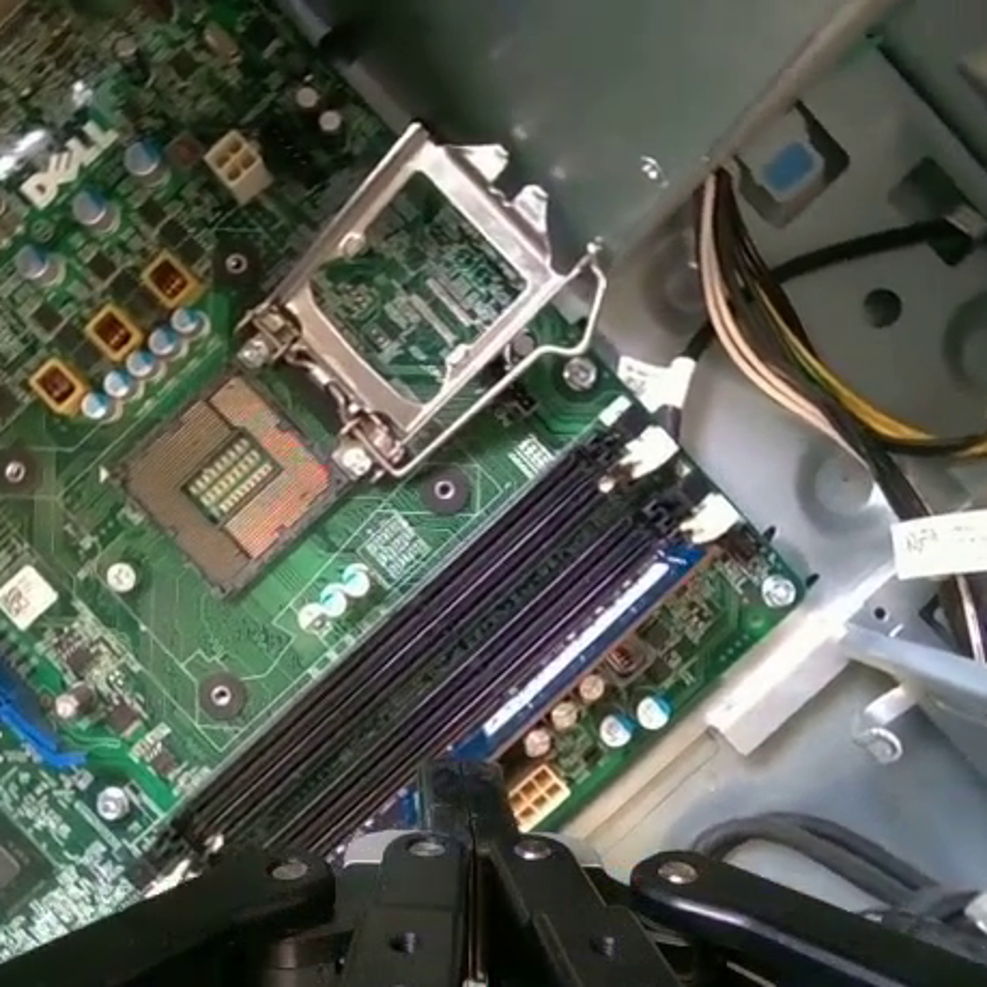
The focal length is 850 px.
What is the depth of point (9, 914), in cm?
21.4
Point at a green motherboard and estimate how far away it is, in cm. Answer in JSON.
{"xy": [164, 601], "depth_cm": 21.1}
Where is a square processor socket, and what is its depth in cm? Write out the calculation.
Location: (224, 478)
Edge pixels: (173, 419), (289, 543)
Size in the image = sqrt((289 - 173)**2 + (543 - 419)**2) = 170 px
True size ~ 4.1 cm
Depth = focal length * true size / size in the image = 850 * 4.1 / 170 = 20.5 cm
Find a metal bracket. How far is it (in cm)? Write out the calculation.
Location: (287, 327)
Edge pixels: (343, 419), (541, 189)
Size in the image = sqrt((541 - 343)**2 + (419 - 189)**2) = 303 px
True size ~ 6.7 cm
Depth = focal length * true size / size in the image = 850 * 6.7 / 303 = 18.8 cm
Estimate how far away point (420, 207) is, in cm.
20.6
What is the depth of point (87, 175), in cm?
20.7
